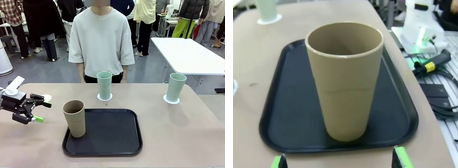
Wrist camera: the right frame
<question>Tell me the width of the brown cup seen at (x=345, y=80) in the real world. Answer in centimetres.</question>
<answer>approx. 7.4 cm</answer>
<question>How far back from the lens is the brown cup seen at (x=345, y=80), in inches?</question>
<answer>approx. 7.7 in</answer>
